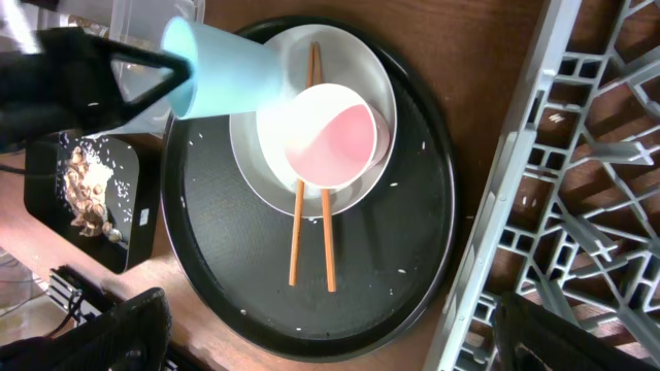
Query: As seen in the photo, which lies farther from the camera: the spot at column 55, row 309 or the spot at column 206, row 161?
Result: the spot at column 55, row 309
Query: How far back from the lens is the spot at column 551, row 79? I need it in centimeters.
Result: 17.8 centimetres
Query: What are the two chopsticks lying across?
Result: They lie across the pale round plate, underneath the pink cup.
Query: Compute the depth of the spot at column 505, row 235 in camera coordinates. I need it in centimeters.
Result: 27.0 centimetres
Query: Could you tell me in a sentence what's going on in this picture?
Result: A black gripper holds a light blue cup above a round black tray with a pale plate, a pink cup and two chopsticks, beside a white rack on a wooden table.
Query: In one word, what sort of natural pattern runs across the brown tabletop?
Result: Woodgrain
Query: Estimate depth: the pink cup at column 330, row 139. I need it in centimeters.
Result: 26.6 centimetres
